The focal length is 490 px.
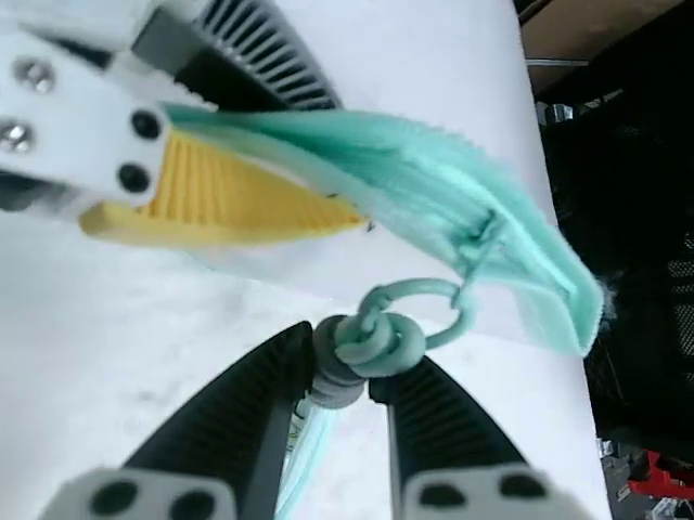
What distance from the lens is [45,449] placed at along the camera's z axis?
244mm

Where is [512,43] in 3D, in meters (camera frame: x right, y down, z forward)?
(0.142, -0.201, 0.456)

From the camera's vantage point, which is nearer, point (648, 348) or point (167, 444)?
point (167, 444)

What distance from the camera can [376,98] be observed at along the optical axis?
369 millimetres

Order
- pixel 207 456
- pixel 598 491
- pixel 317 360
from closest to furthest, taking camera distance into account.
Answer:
1. pixel 207 456
2. pixel 317 360
3. pixel 598 491

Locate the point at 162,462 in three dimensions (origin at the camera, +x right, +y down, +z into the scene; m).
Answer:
(-0.034, 0.035, 0.084)

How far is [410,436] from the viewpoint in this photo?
96mm

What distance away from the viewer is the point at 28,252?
246 mm

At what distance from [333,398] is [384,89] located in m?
0.293

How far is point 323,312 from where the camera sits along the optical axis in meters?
0.332

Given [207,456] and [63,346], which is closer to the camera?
[207,456]

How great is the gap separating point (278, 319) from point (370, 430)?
10.6 cm

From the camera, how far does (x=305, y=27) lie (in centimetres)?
34.1

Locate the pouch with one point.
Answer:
(435,183)

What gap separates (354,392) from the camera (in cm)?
13.4

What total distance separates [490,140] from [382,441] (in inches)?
10.55

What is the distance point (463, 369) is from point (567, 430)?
145mm

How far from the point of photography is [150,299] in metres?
0.274
